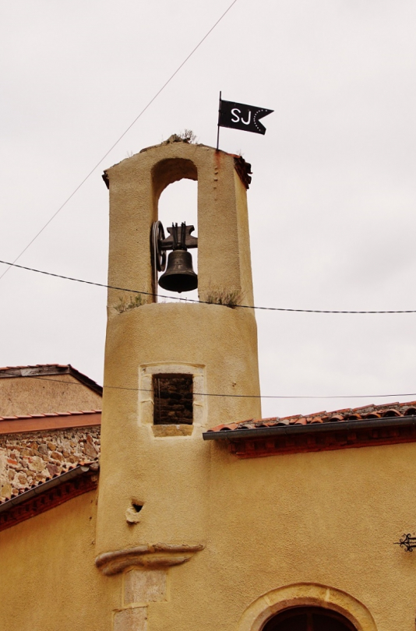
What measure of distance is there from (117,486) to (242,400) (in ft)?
5.70

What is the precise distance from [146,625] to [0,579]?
3378mm

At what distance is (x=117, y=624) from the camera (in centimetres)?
1022

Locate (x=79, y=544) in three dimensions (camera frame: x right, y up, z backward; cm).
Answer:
(-150, -266, -1131)

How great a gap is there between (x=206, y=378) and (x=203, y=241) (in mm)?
1901

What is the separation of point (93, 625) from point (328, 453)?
3209mm

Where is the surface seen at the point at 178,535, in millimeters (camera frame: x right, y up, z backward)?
(-316, -2309, -10207)

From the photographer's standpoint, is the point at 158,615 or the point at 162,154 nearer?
the point at 158,615

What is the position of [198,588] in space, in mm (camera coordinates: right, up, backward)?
(-102, -2806, -10017)

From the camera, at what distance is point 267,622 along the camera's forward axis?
9.83 meters

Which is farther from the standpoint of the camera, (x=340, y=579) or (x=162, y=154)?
(x=162, y=154)

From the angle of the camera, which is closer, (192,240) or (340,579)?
(340,579)

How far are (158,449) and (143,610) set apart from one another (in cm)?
169

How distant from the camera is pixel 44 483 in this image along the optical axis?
463 inches

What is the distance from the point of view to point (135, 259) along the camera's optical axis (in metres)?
12.0

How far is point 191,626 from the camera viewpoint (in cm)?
986

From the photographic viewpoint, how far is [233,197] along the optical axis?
1221 centimetres

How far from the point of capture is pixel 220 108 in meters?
12.3

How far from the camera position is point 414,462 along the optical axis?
9.73m

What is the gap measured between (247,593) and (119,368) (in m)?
3.02

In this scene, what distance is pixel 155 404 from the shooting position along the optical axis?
11.1 meters
